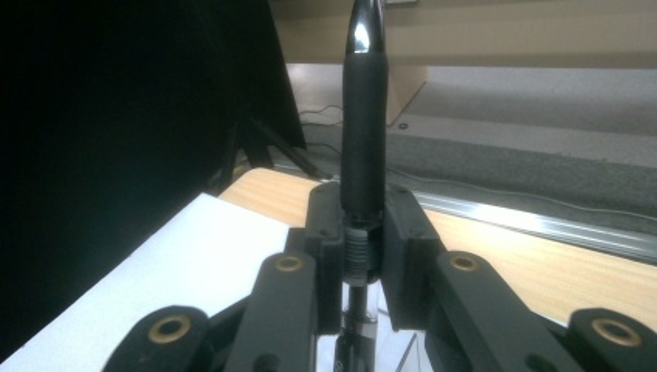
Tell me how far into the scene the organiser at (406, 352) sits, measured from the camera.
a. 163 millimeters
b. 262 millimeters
b
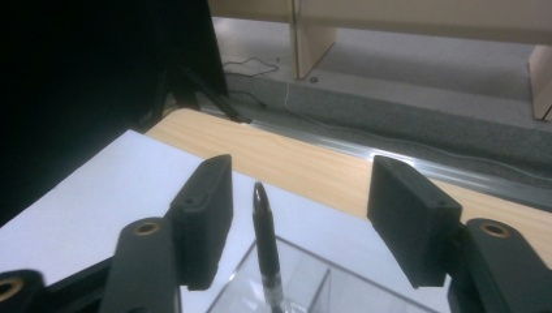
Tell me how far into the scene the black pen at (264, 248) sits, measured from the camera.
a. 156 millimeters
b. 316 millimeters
a
